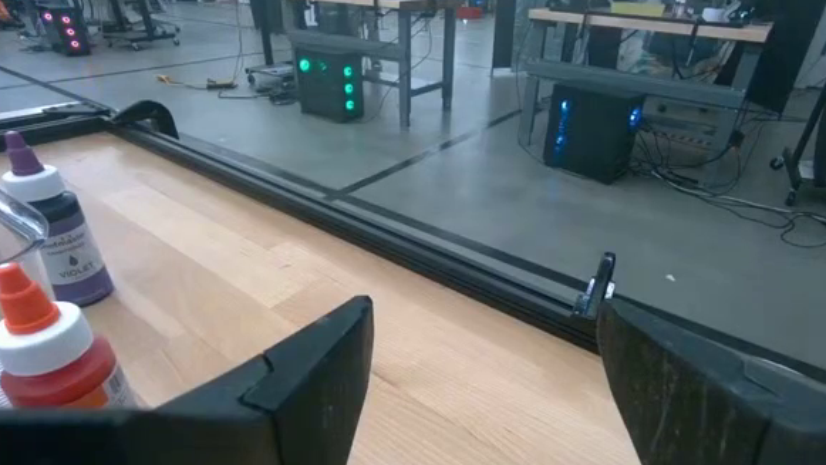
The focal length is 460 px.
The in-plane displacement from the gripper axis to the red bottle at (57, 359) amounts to 15.5 centimeters to the left and 4.3 centimeters down.
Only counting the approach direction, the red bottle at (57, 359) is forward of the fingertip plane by 4.8 centimeters.
